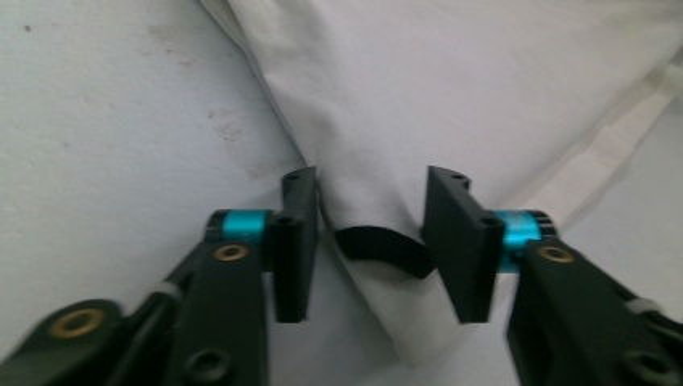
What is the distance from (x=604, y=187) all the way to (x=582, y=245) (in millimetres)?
46

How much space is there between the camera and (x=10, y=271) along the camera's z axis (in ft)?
0.27

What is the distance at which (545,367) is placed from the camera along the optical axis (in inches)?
2.39

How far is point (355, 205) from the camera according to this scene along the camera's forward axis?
100 mm

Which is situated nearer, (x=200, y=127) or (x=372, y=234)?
(x=372, y=234)

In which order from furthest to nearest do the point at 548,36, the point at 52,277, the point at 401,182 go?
the point at 548,36 > the point at 401,182 > the point at 52,277

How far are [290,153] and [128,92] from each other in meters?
0.06

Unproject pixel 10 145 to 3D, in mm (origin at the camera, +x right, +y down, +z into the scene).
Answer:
(-92, -13, 97)

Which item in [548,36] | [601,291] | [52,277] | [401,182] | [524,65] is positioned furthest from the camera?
[548,36]

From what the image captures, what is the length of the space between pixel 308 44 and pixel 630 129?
195 mm

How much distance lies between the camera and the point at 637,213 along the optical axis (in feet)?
0.54

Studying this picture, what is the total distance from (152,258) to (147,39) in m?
0.09

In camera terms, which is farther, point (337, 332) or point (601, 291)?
point (337, 332)

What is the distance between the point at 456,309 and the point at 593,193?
127 millimetres

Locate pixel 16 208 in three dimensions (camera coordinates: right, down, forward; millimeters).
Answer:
(-84, 4, 90)

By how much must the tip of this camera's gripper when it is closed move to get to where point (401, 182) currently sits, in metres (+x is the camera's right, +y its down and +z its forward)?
(0.010, -0.005, 0.004)

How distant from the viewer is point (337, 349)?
0.320 ft

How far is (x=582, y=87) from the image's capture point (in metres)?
0.20

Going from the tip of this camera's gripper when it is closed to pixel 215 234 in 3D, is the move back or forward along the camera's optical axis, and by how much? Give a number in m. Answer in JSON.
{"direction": "back", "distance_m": 0.035}

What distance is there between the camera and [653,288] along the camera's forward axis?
0.14 m

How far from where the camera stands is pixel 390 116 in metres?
0.14

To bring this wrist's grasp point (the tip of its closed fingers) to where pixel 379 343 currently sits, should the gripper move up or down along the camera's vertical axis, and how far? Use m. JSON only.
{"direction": "down", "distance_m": 0.041}

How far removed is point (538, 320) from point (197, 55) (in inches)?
5.37

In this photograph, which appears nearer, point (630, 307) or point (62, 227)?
point (630, 307)

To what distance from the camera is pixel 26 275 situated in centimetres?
8.4

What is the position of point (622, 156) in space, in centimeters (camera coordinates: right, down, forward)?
(15.0, -1.9, 18.5)

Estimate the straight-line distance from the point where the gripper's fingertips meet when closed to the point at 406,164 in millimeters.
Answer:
22
